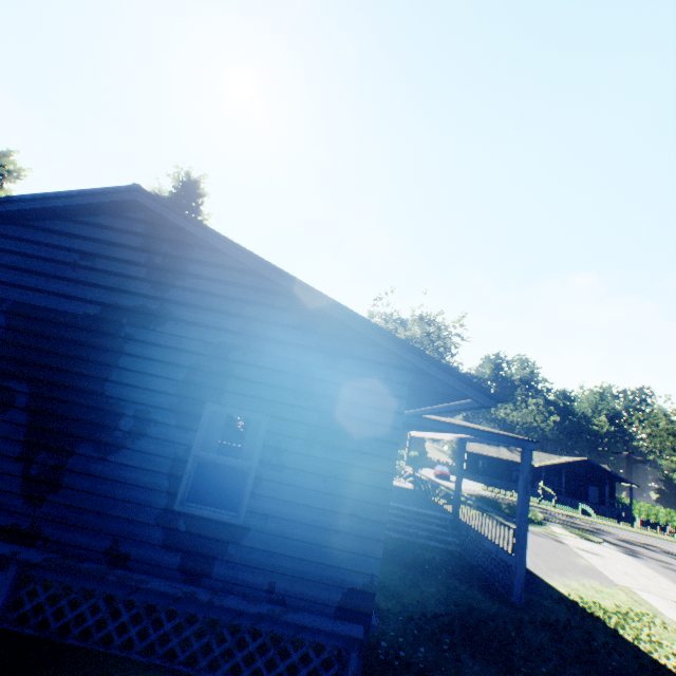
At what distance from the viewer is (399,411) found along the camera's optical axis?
5.44 metres

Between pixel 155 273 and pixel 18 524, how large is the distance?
13.8 ft

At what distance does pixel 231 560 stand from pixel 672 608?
15.5m

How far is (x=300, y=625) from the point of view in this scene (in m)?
4.75

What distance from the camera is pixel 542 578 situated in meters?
12.0

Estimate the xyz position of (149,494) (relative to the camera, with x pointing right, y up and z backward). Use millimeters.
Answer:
(-2802, -2331, -5023)

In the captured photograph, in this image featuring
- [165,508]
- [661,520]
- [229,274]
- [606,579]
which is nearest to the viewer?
[165,508]

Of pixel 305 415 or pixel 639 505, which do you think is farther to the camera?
pixel 639 505

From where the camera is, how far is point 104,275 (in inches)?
231

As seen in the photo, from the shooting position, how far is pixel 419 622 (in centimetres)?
715

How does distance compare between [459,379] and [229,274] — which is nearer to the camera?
[459,379]

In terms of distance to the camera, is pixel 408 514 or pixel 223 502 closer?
pixel 223 502

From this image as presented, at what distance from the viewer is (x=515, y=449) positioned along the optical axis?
2255 inches

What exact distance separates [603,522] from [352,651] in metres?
42.0

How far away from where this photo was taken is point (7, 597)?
4.69 metres

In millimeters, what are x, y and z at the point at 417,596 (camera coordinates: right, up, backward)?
(1978, -6405, -8383)

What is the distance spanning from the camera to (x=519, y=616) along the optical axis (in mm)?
8500

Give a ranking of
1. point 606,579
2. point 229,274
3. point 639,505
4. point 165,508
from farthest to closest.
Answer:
point 639,505
point 606,579
point 229,274
point 165,508

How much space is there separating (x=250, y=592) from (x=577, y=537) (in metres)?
25.3

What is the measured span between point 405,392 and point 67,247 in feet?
21.0

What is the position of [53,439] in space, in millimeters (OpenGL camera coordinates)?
(-4359, -1561, -5176)

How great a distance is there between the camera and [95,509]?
495 centimetres

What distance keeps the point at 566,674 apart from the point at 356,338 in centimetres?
760
